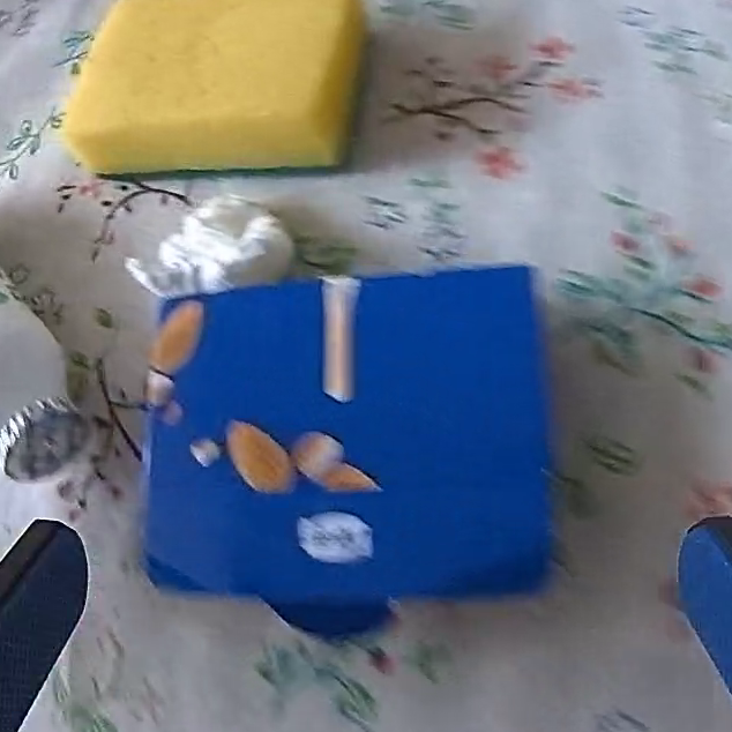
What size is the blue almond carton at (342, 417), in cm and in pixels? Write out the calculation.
True span: about 7.7 cm
Edges: (334, 277), (355, 633)
Span in the image = sqrt((355 - 334)^2 + (633 - 277)^2) = 357 px
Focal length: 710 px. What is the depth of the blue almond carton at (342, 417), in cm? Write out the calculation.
Distance from the camera = focal length * true span / span in the image = 710 * 7.7 / 357 = 15.3 cm
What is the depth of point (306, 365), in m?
0.15
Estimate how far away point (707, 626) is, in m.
0.10
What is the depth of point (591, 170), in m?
0.18
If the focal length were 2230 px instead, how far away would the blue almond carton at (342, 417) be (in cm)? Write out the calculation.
Distance from the camera = focal length * true span / span in the image = 2230 * 7.7 / 357 = 48.1 cm
